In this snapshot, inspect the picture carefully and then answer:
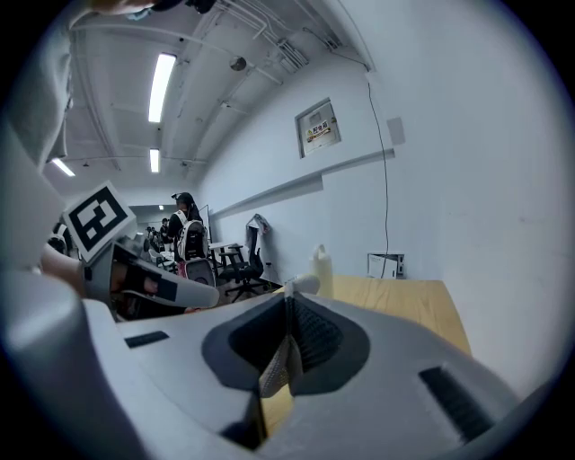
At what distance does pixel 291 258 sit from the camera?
5.600 ft

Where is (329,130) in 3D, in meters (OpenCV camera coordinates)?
(0.393, -0.916, 1.107)

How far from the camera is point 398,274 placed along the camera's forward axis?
0.851 meters

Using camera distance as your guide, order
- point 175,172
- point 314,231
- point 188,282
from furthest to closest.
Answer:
point 175,172 > point 314,231 > point 188,282

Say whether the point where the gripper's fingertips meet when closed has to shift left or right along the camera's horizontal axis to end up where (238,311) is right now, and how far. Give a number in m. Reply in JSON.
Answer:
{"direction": "left", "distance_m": 0.022}

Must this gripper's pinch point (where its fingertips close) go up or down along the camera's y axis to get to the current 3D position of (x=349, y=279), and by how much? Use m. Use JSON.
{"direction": "down", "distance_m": 0.179}

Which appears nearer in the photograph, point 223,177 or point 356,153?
point 356,153

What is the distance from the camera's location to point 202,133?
228.9 centimetres

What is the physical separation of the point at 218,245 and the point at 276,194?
1466 millimetres

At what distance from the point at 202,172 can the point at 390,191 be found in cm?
471.2

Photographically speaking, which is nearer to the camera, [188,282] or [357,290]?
[188,282]

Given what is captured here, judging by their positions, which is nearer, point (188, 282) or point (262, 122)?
point (188, 282)

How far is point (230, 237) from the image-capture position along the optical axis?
9.418 ft

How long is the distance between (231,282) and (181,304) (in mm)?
2567

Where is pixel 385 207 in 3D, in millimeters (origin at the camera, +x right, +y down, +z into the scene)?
(742, -146, 892)

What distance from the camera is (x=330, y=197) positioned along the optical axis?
1202 mm

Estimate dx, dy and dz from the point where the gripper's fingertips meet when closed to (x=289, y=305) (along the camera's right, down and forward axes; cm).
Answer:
(0.8, 0.8, -1.0)

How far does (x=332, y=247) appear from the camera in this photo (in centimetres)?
123.0

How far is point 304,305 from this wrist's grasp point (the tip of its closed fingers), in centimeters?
2.9

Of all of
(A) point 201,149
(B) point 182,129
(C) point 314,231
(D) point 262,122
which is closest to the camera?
(C) point 314,231

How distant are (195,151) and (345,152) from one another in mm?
3507

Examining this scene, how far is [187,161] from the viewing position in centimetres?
294.5

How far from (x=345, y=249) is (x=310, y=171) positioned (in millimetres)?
813

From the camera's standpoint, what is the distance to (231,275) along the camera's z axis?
1589 mm

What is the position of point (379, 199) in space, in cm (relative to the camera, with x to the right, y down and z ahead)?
(70.5, -21.1, 91.8)

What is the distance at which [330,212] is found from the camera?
1216mm

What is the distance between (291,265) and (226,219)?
2.005 meters
